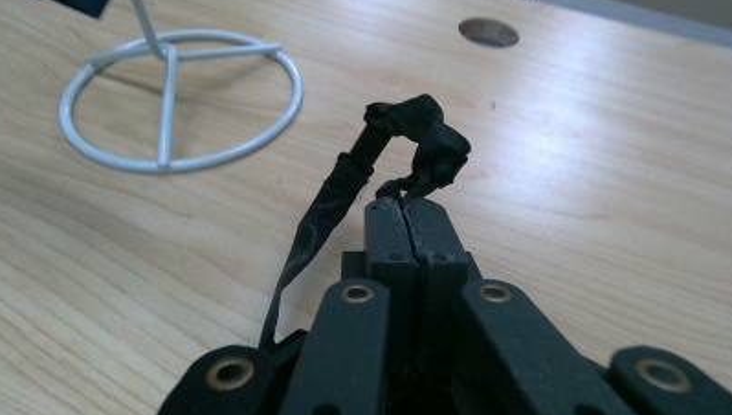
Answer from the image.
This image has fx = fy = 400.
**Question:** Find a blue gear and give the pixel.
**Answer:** The camera can't see the blue gear from here.

**Question:** Is a black strap in the frame?
**Answer:** Yes.

